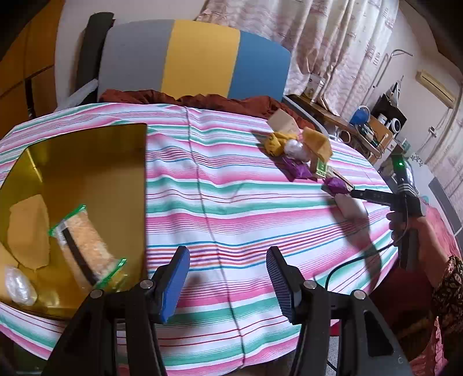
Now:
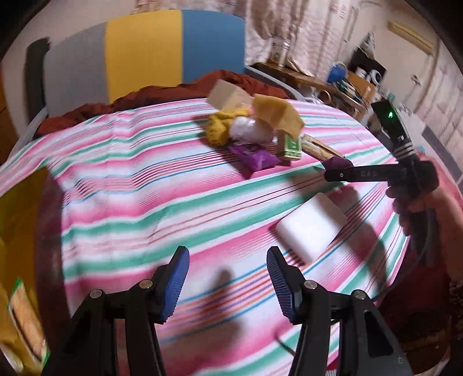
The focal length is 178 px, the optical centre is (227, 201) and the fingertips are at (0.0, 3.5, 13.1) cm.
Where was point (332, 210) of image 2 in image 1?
[344, 213]
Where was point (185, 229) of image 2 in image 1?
[255, 198]
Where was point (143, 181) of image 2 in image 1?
[221, 164]
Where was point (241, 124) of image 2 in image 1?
[293, 144]
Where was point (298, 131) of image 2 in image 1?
[328, 158]
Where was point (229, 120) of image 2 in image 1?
[284, 140]
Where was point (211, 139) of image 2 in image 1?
[269, 150]
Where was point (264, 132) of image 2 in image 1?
[306, 154]
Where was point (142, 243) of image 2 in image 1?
[224, 201]
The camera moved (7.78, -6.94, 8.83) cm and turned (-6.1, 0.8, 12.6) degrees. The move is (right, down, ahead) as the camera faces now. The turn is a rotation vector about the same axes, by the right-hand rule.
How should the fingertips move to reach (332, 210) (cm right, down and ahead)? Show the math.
Same point in image 1: (344, 213)
Lens distortion: too large to triangulate
Depth by eye ≈ 20.3 cm
Right of the camera ≈ 13.6 cm
Down from the camera ≈ 1.1 cm
From the fingertips = (right, down, depth) − fingertips = (13.6, 1.1, 20.3) − (0.0, 3.5, 13.1) = (13.6, -2.4, 7.2) cm
Between the fingers? no
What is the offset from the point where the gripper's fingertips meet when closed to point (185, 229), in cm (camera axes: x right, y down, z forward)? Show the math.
Same point in image 1: (255, 198)
Lens distortion: small
With the camera's turn undone = (255, 198) rotated by (6.1, -0.8, -12.6) degrees = (249, 173)
Shift in x = 249 − 185 = 64 px
Pixels from centre = 249 − 227 = 22 px
Depth = (focal length × move right − pixels from centre × move ahead) / shift = (178 × 7.78 − 22 × 8.83) / 64 = (1384.84 − 194.26) / 64 = 1190.58 / 64 = 18.6 cm
Right of the camera = (x − centre x) × depth / focal length = (185 − 227) × 18.6 / 178 = -4.4 cm
Down from the camera = (y − centre y) × depth / focal length = (229 − 201) × 18.6 / 178 = 2.9 cm
From the fingertips = (right, down, depth) − fingertips = (-4.4, 2.9, 18.6) − (0.0, 3.5, 13.1) = (-4.4, -0.6, 5.5) cm
Between the fingers? no
